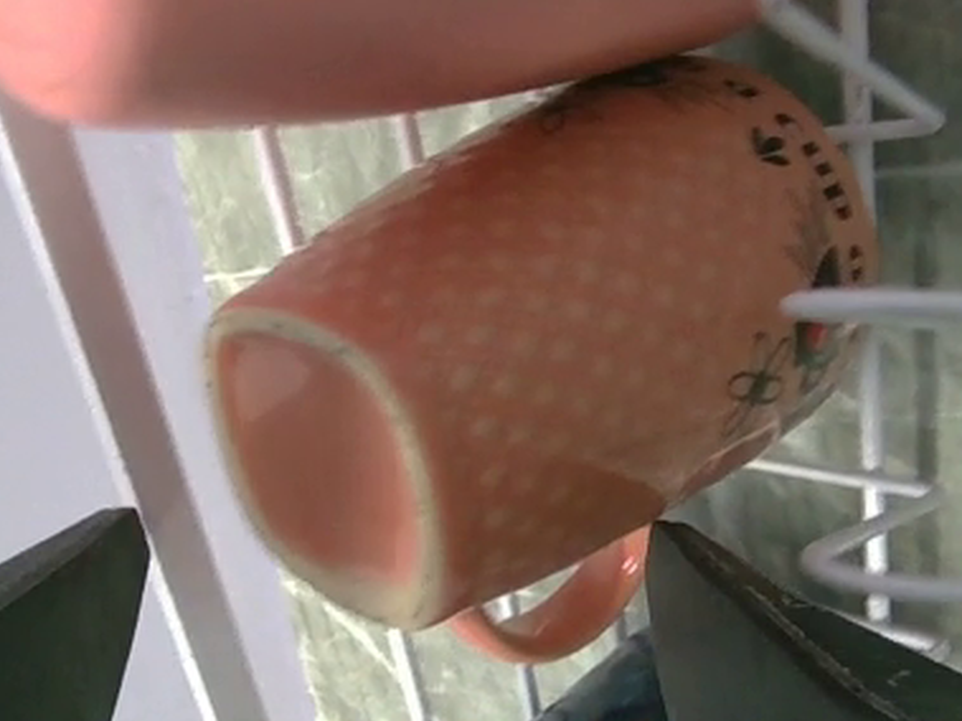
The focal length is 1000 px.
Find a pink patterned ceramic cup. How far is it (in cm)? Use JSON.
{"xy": [534, 343], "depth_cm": 11.6}
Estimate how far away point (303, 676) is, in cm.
40.7
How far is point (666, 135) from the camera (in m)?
0.135
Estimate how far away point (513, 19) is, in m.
0.102
